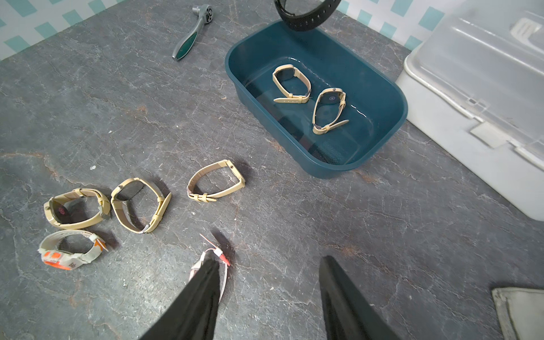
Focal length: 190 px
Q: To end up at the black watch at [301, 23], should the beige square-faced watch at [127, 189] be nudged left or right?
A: right
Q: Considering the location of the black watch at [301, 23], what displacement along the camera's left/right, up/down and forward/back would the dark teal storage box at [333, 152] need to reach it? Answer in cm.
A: 6 cm left, 14 cm up and 7 cm back
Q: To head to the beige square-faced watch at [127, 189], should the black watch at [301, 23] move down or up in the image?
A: down
